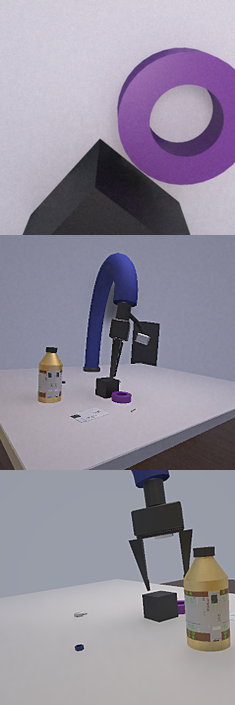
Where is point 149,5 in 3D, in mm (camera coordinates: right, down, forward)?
(14, -49, 165)

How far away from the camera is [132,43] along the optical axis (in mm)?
170

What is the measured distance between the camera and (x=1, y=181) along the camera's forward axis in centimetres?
18.7

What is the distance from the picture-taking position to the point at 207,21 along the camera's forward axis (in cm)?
16.7

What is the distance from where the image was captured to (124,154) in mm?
184

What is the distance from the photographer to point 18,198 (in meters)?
0.189

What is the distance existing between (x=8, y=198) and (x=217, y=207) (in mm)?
104

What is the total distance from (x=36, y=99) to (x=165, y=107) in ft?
0.194

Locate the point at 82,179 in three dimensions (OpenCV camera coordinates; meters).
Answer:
(-0.014, 0.025, 0.154)

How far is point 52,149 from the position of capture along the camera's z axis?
183 mm

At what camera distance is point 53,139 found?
0.595 ft

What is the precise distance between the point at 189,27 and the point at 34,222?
0.111 m

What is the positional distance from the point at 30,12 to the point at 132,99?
0.058m

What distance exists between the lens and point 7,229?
0.194 metres

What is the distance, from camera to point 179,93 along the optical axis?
17.6cm

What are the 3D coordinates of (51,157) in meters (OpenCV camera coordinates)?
(-0.031, 0.019, 0.184)
